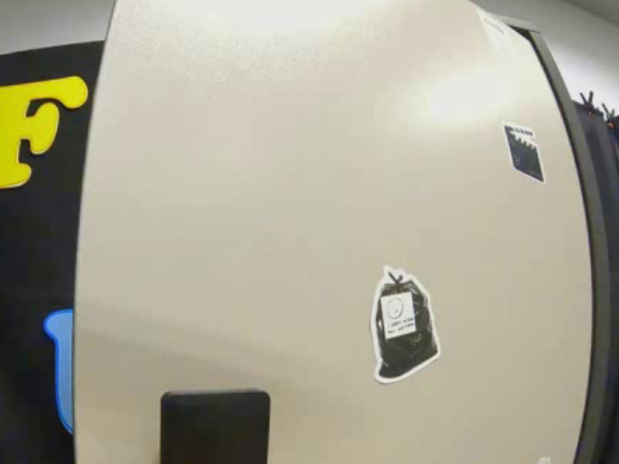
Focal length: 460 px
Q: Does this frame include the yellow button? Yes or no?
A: No
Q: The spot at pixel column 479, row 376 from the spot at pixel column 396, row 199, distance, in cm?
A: ~10.1 cm
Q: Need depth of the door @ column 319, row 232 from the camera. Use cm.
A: ~16.2 cm
